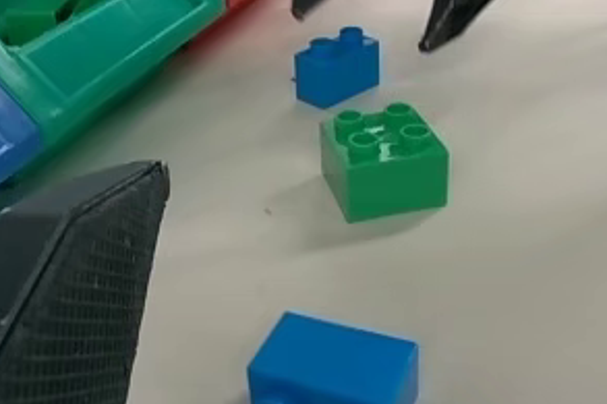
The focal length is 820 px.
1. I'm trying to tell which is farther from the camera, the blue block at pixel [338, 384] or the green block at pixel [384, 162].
green block
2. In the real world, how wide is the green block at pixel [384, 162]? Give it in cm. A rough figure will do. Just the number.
4
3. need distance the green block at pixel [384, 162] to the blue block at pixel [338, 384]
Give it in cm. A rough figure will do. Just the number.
9
